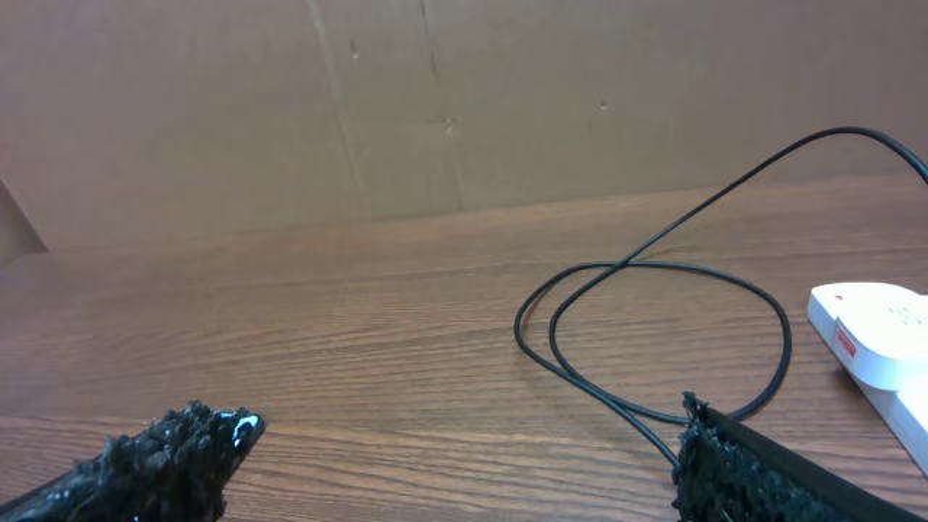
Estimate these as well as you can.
**Question:** Give me the fingertip distance to the white adaptor at (867,316).
[a] 16.9 cm
[b] 5.6 cm
[c] 9.7 cm
[d] 29.3 cm
**Answer:** d

